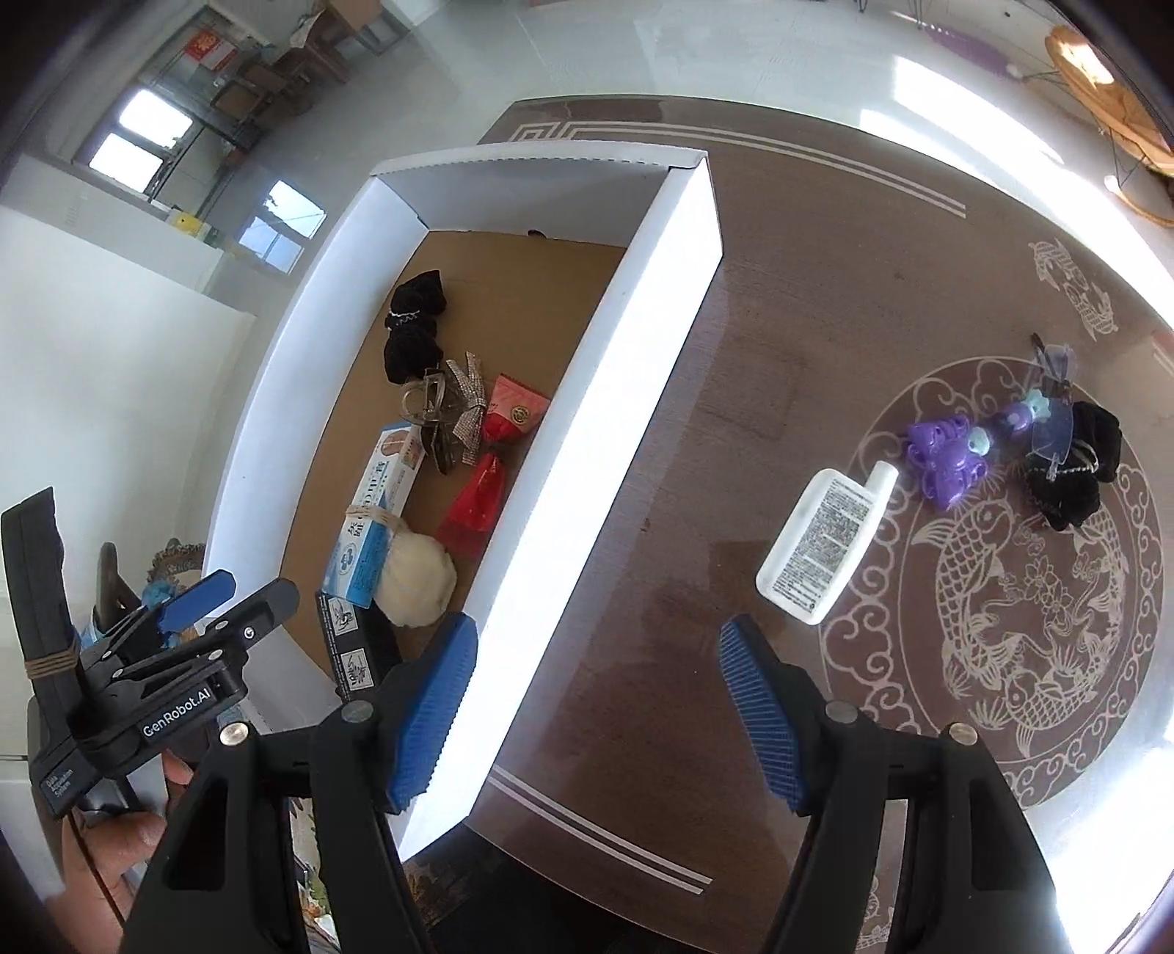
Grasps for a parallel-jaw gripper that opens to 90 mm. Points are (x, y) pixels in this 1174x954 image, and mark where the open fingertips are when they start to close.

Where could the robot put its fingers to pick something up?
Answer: [[778, 500], [874, 561]]

